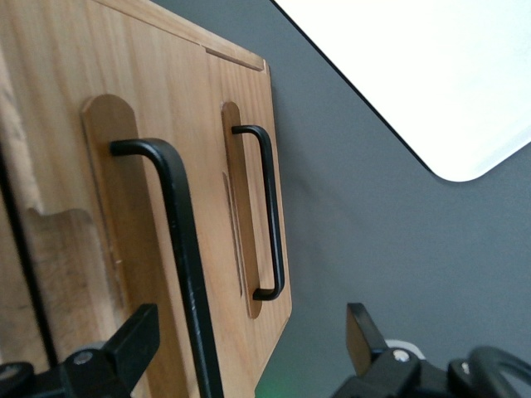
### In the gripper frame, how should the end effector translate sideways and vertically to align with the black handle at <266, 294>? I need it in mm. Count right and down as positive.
[6, 60]

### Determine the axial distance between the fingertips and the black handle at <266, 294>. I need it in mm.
151

